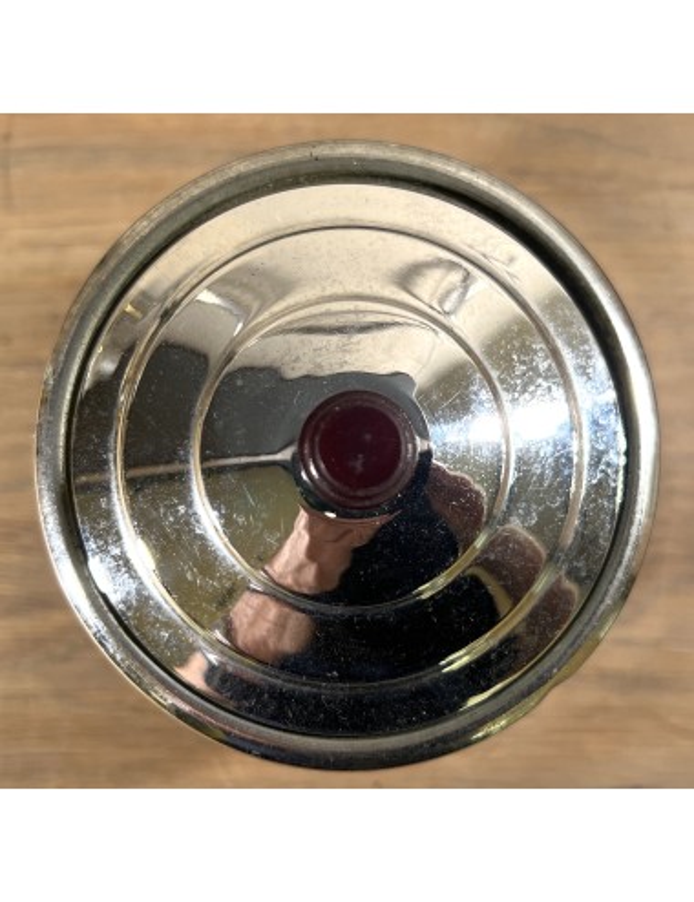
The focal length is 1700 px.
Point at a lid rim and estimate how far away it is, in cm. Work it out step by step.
Position in the image: (234, 192)
Opposite edges: (59, 340), (640, 548)
Size in the image = sqrt((640 - 59)^2 + (548 - 340)^2) = 617 px
Physical size ≈ 12.9 cm
Depth = focal length * physical size / size in the image = 1700 * 12.9 / 617 = 35.5 cm
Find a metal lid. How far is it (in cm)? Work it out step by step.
Position in the image: (346, 455)
Opposite edges: (318, 762), (368, 143)
Size in the image = sqrt((368 - 318)^2 + (762 - 143)^2) = 621 px
Physical size ≈ 13.0 cm
Depth = focal length * physical size / size in the image = 1700 * 13.0 / 621 = 35.6 cm
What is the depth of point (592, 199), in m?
0.353
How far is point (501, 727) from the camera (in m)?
0.354
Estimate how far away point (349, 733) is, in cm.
35.6
